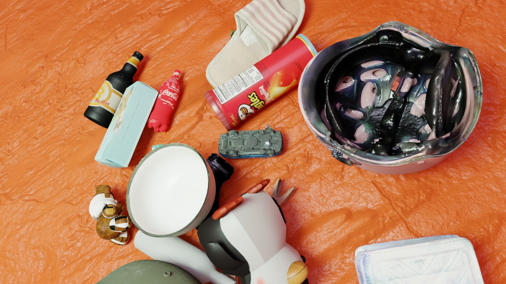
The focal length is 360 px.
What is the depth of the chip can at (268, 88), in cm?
68.9
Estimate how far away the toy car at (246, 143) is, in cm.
66.9
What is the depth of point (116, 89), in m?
0.766
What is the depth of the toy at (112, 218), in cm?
67.6
